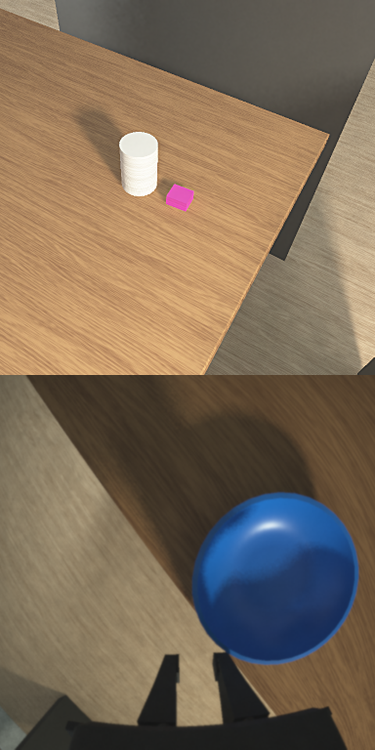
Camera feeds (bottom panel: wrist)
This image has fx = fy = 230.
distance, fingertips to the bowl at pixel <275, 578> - 7.3 centimetres
